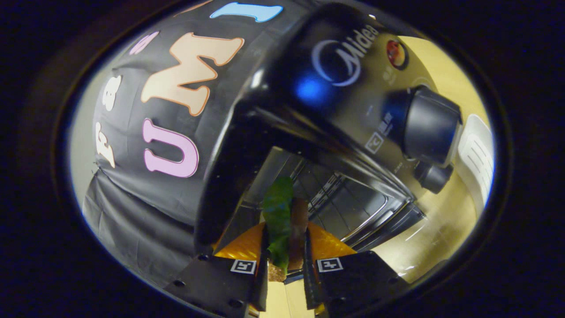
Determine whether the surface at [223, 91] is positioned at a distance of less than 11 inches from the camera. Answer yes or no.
no
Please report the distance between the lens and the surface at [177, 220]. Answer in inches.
approx. 23.7 inches
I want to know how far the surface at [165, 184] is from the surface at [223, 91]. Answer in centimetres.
approx. 58.6 centimetres
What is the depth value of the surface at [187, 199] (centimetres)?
approx. 60.8 centimetres
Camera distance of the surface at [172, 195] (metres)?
approx. 0.570 metres
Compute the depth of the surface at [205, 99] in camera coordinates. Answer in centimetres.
approx. 38.8 centimetres
